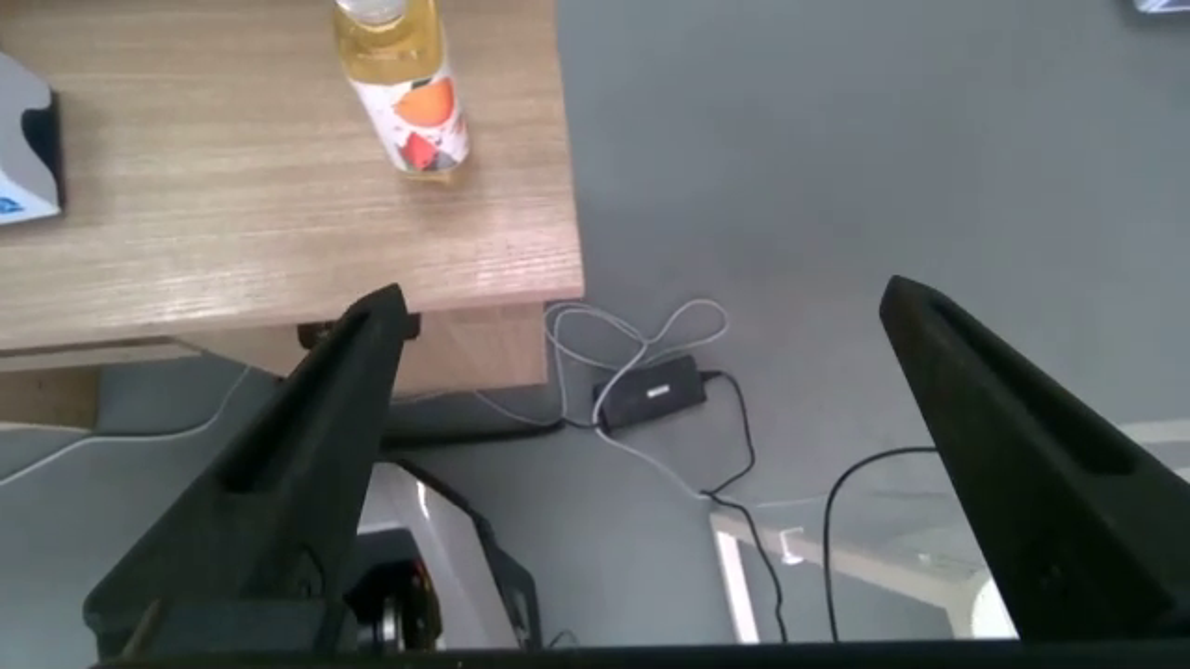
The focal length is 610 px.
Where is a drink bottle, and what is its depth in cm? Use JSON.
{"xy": [404, 84], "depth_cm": 34.8}
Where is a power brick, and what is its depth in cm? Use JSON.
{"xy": [655, 389], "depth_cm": 117.4}
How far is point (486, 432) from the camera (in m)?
1.167
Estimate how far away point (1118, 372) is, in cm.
131.1
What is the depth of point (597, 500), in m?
1.153
